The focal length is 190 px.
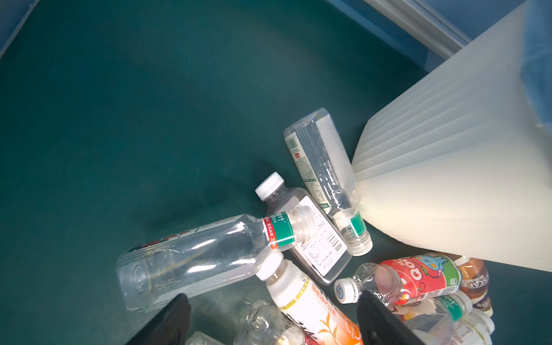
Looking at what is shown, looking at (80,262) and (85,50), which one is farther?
(85,50)

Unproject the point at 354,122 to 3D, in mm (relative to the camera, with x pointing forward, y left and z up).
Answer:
(358, -154, 117)

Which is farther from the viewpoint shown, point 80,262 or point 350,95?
point 350,95

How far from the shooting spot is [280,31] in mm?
334

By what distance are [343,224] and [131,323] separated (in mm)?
286

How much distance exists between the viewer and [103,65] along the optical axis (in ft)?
0.81

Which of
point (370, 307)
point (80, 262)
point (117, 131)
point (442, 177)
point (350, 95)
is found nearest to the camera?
point (370, 307)

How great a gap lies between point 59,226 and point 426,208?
40.6 centimetres

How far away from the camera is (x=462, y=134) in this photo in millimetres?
169

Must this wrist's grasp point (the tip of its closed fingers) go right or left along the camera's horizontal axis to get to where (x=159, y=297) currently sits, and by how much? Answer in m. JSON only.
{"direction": "left", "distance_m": 0.103}

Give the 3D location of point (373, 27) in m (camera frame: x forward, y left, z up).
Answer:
(0.390, -0.207, 0.308)

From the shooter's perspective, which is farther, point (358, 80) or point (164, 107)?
point (358, 80)

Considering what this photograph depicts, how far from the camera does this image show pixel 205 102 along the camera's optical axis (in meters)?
0.28

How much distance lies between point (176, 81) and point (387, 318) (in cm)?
32.6

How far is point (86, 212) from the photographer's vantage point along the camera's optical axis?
0.731ft

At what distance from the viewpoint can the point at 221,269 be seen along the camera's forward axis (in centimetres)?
18.9

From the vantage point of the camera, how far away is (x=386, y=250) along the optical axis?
1.133ft

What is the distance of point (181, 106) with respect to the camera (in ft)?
0.88

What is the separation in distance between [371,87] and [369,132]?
125 mm

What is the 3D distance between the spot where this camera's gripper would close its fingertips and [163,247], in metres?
0.14

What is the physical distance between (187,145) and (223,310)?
0.697 feet

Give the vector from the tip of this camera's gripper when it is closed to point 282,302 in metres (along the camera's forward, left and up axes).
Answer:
(0.132, -0.013, -0.072)

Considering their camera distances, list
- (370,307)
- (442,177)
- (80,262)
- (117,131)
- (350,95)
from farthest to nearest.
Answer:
1. (350,95)
2. (117,131)
3. (80,262)
4. (442,177)
5. (370,307)

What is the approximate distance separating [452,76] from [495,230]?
0.494ft

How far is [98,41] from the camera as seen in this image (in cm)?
24.9

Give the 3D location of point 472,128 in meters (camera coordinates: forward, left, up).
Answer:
(0.162, -0.170, 0.049)

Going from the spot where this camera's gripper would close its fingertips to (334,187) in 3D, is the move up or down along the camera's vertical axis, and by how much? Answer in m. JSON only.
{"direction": "up", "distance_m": 0.053}
